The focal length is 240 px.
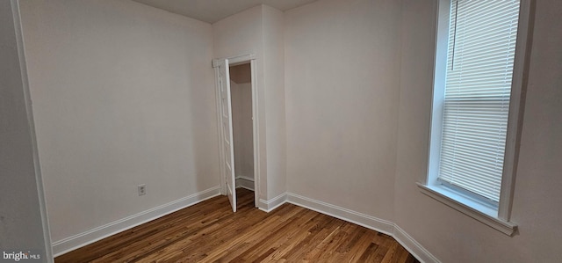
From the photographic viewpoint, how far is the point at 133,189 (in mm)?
2727

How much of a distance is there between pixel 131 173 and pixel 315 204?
86.8 inches

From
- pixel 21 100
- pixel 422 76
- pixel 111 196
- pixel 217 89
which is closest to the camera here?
pixel 21 100

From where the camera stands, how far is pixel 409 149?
215 centimetres

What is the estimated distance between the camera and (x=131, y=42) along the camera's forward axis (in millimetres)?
2582

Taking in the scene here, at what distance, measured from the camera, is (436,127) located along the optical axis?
1913mm

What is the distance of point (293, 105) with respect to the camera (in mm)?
3094

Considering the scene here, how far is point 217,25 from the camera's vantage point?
10.7ft

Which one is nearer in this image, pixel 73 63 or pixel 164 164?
pixel 73 63

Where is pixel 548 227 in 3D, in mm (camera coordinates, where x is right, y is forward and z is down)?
(1358, 1218, 486)

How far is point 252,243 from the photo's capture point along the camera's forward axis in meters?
2.38

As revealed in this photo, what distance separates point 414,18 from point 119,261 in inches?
131

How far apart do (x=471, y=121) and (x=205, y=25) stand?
10.3ft

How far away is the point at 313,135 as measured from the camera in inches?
117

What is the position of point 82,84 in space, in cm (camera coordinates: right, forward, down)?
(-189, 229, -44)

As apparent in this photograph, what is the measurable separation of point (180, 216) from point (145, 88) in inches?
62.3

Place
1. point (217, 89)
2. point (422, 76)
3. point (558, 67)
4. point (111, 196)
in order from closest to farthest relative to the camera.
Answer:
1. point (558, 67)
2. point (422, 76)
3. point (111, 196)
4. point (217, 89)

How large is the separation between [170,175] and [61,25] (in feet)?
6.03

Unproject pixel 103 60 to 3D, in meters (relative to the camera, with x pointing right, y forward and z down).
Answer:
(-1.78, 2.39, -0.71)

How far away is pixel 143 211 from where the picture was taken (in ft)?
9.26

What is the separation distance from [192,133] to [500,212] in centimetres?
312

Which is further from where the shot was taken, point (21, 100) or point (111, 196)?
point (111, 196)
